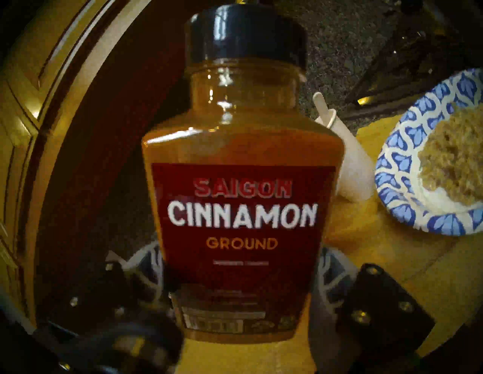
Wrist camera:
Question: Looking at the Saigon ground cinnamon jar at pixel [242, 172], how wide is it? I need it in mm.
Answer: 73 millimetres.

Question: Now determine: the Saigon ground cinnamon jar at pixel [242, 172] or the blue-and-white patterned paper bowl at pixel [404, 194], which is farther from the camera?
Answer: The blue-and-white patterned paper bowl.

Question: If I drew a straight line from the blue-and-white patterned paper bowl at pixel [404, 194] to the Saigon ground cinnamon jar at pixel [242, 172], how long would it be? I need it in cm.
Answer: 16.2 centimetres.

